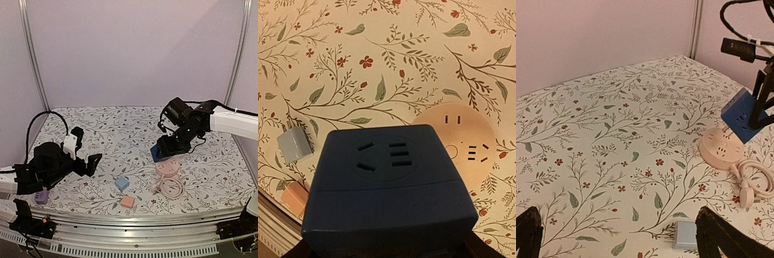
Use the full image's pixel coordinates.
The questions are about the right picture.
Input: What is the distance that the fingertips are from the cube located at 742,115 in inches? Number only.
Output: 9.2
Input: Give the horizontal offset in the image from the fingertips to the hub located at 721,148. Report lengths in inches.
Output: right by 8.2
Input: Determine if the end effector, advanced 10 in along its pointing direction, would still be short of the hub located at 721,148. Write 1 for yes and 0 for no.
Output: 0
